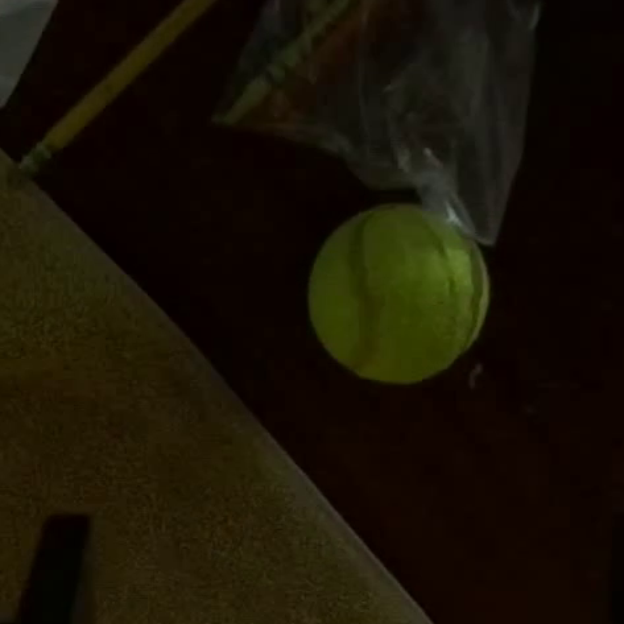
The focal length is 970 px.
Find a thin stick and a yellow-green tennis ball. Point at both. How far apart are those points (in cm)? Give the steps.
Thin stick: pixel (141, 61), depth ≈ 33.1 cm
Yellow-green tennis ball: pixel (399, 292), depth ≈ 32.2 cm
Difference across the image ≈ 11.8 cm
Depth difference = 33.1 - 32.2 = 0.9 cm
Total distance = sqrt(difference across the image^2 + depth difference^2) = sqrt(11.8^2 + 0.9^2) = 11.8 cm
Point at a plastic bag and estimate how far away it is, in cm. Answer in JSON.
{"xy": [405, 95], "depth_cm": 30.2}
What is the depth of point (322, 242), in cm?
37.1
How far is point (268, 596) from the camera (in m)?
0.425
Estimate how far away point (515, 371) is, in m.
0.408
